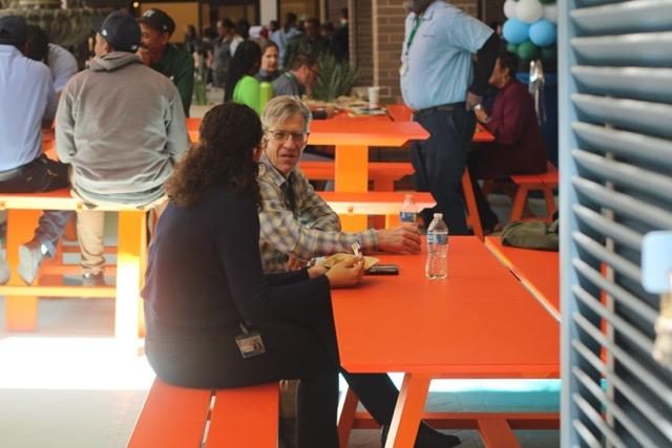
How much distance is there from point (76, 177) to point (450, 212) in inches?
98.9

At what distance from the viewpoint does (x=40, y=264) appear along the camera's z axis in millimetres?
5758

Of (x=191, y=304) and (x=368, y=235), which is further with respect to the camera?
(x=368, y=235)

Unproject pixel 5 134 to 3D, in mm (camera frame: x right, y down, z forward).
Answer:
(-1606, -434, 5664)

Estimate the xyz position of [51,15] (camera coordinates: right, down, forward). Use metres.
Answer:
(-2.91, -2.14, 11.93)

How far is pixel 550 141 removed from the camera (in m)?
9.30

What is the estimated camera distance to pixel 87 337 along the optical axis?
5.58m

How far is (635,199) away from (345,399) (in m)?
2.78

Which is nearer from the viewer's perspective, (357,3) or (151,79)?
(151,79)

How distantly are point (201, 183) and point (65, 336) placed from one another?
2625 mm

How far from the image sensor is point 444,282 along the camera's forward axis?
338 cm

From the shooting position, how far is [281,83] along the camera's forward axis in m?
8.18

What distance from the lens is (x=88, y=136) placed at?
5258 mm

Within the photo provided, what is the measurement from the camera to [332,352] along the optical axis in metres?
3.48

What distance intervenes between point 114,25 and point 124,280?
1.17 meters

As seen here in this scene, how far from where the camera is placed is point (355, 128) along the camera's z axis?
245 inches

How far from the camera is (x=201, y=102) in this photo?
55.1 ft

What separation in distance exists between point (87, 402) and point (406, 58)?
3339 mm

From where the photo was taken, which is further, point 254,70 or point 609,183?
point 254,70

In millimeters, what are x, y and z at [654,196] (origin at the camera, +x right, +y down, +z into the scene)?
(340, -29, 1242)

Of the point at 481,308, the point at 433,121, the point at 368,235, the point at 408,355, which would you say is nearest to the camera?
the point at 408,355

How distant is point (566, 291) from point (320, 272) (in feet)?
7.10

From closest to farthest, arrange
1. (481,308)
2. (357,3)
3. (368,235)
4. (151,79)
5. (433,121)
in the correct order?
(481,308) < (368,235) < (151,79) < (433,121) < (357,3)
